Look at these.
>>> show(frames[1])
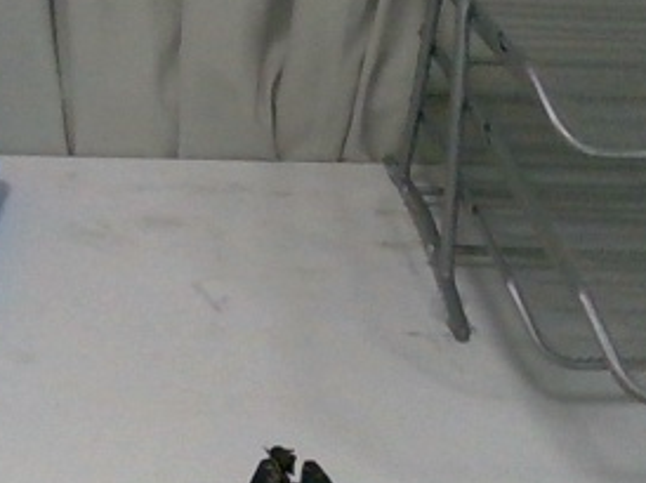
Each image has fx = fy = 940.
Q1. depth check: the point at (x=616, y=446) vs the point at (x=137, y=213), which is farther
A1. The point at (x=137, y=213)

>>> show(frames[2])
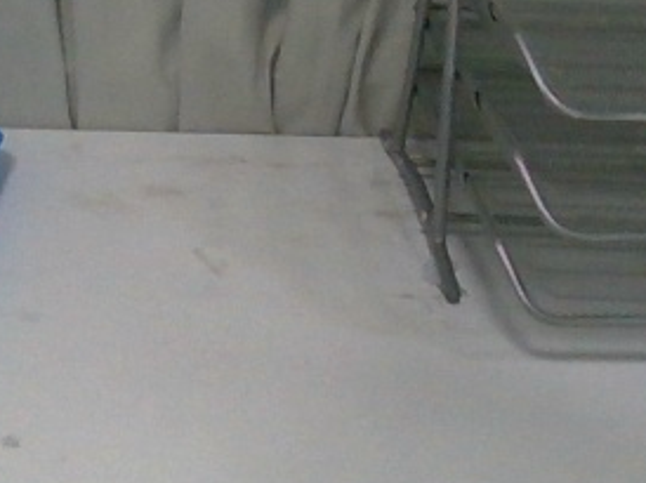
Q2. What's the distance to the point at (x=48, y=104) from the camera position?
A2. Roughly 80.9 cm

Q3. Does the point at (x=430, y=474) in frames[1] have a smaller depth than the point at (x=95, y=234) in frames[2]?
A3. Yes

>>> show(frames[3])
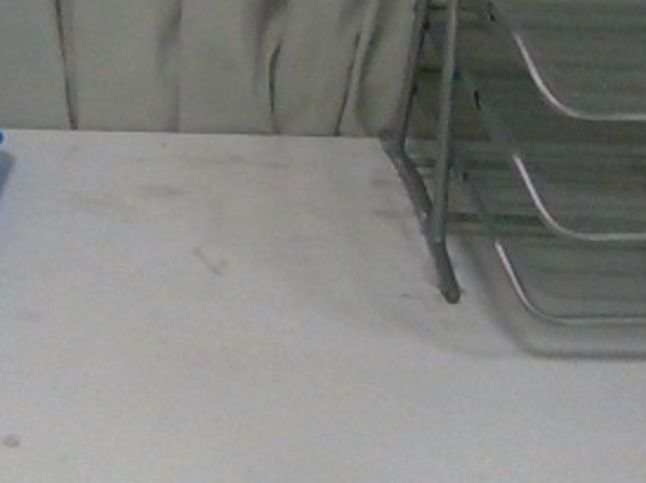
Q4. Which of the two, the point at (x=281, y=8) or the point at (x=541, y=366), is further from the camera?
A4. The point at (x=281, y=8)

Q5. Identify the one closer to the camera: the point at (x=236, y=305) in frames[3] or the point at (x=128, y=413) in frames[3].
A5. The point at (x=128, y=413) in frames[3]

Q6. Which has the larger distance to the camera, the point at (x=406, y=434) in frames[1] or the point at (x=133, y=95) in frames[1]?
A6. The point at (x=133, y=95) in frames[1]

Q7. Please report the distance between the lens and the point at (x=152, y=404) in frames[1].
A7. Roughly 52.5 cm

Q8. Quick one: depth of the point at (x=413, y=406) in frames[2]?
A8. Roughly 53.3 cm

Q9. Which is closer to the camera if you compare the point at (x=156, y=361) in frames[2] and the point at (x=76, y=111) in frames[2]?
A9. The point at (x=156, y=361) in frames[2]

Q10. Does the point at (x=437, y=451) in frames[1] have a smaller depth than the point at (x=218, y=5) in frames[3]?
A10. Yes

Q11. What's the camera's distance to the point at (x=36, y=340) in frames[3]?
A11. Roughly 55.2 cm

